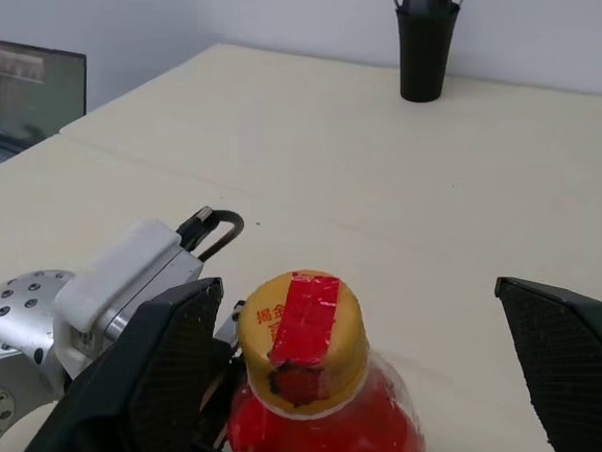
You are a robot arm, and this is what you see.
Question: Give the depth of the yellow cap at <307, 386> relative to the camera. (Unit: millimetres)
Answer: 92 millimetres

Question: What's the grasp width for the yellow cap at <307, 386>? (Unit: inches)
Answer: 1.1 inches

